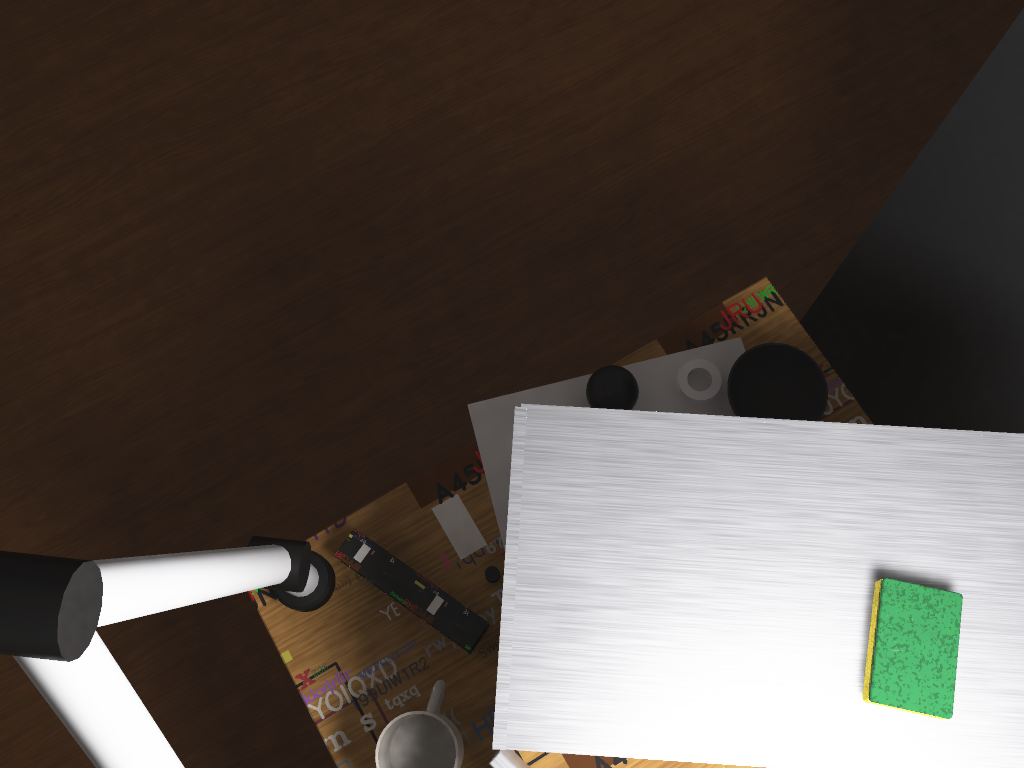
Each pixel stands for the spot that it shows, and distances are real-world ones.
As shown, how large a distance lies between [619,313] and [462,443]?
44.1cm

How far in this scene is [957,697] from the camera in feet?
3.002

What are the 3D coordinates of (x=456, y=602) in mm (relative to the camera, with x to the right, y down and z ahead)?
(-66, 258, 1230)

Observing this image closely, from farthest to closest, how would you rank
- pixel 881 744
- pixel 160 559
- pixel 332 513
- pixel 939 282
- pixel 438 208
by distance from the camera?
pixel 438 208 > pixel 332 513 > pixel 939 282 > pixel 881 744 > pixel 160 559

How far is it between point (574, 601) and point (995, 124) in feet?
2.395

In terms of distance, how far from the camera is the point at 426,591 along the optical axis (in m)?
1.234

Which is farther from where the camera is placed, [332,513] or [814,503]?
[332,513]

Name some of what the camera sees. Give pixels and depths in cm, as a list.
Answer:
- mug (421, 738): 122.1 cm
- sponge (913, 648): 90.4 cm

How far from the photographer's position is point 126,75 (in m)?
2.426

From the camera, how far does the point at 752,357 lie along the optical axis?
1334 millimetres

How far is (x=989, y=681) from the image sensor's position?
0.919 m

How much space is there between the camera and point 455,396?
218.3 cm

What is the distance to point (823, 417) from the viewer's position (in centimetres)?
134.2

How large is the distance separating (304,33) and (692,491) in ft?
6.144

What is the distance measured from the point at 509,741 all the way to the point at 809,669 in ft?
0.895

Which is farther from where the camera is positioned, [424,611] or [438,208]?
[438,208]

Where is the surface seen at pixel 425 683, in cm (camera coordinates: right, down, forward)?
(-10.3, 35.8, 124.4)

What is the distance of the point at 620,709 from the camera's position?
91.3 centimetres
